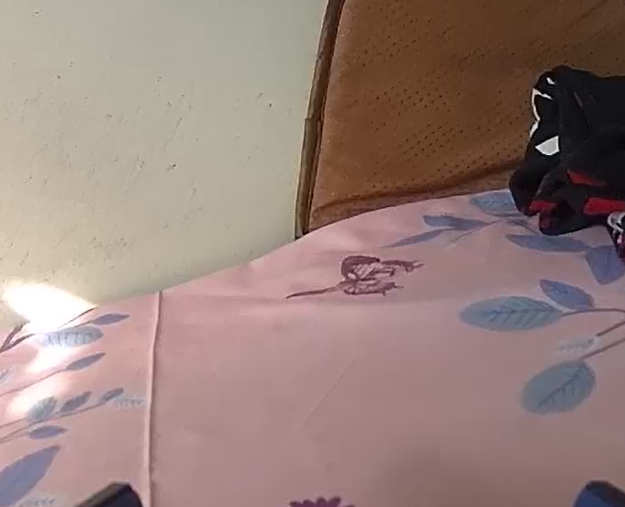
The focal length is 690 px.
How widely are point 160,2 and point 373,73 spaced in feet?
0.49

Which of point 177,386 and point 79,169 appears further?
point 79,169

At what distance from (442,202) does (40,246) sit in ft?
0.89

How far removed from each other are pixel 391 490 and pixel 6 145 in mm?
335

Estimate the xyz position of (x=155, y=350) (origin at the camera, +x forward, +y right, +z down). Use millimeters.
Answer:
(358, -85, 51)

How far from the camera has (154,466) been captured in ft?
0.83

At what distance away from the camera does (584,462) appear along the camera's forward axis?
19.1cm

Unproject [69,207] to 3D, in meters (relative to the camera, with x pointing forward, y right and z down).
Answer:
(0.431, -0.161, -0.033)

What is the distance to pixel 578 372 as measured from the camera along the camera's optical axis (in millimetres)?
231

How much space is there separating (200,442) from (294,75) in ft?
0.88

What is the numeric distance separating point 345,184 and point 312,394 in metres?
0.22

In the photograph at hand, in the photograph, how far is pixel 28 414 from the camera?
31.6 cm

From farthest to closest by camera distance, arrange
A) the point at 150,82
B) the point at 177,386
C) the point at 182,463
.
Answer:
the point at 150,82 → the point at 177,386 → the point at 182,463

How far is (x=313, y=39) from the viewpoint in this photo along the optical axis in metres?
0.44

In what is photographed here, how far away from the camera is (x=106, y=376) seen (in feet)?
1.12

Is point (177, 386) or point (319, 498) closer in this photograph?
point (319, 498)

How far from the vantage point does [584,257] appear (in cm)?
31.2

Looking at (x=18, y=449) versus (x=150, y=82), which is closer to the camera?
(x=18, y=449)

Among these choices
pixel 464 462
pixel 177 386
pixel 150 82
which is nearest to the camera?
pixel 464 462

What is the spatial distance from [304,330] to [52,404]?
0.441ft

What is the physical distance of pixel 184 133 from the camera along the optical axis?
1.435 ft

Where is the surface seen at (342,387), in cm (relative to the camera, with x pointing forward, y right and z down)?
(27.1, 1.2, 5.4)

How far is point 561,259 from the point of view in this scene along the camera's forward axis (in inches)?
12.54
